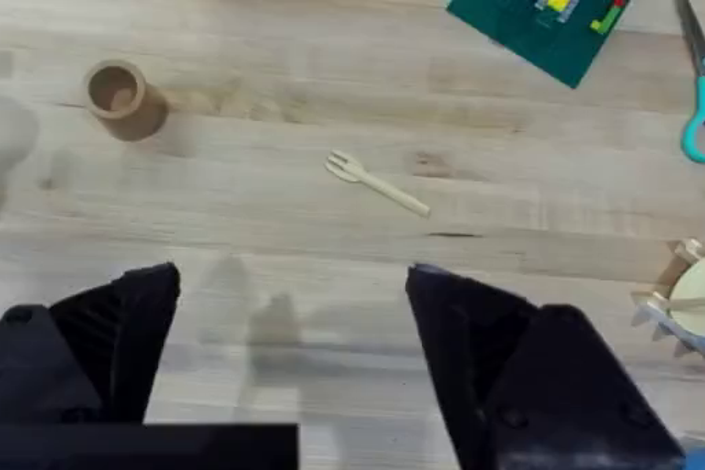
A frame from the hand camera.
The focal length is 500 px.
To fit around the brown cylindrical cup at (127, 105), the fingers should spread 56 mm.
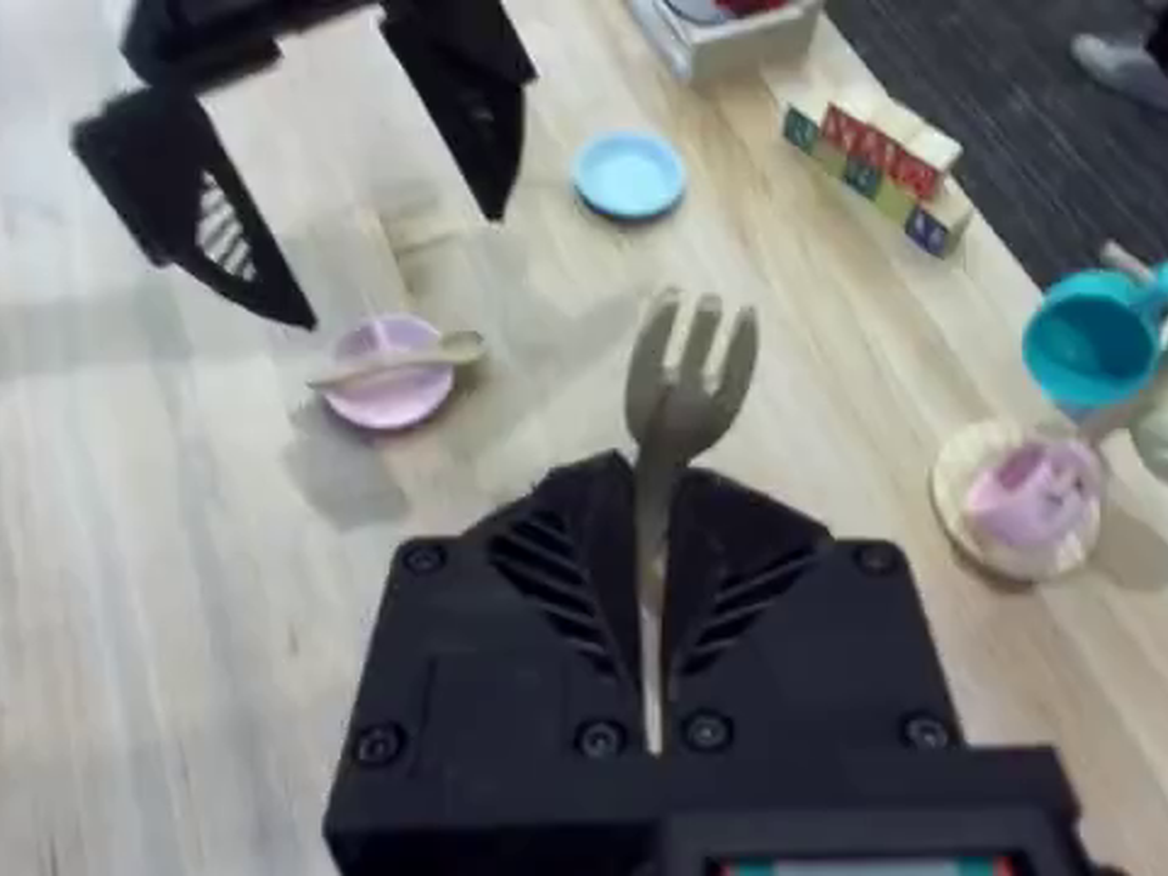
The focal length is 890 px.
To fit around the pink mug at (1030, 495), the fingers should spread 56 mm.
